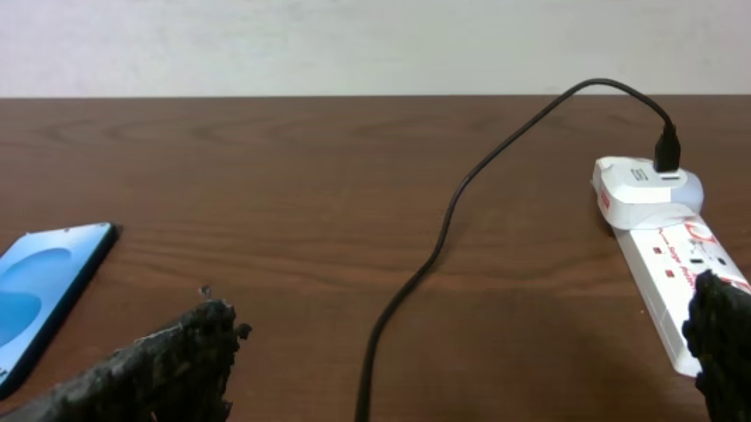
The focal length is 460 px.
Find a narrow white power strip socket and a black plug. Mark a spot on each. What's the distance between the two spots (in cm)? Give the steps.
Narrow white power strip socket: at (648, 202), depth ~ 32.3 cm
Black plug: at (667, 160), depth ~ 33.2 cm
Gap in the image plane ~ 3.5 cm
Depth gap = 33.2 - 32.3 = 0.9 cm
Straight-line distance = sqrt(gap in the image plane**2 + depth gap**2) = sqrt(3.5**2 + 0.9**2) = 3.6 cm
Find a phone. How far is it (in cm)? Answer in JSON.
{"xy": [48, 264], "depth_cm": 34.1}
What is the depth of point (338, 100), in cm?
61.0
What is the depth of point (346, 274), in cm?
33.9
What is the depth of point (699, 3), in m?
0.538
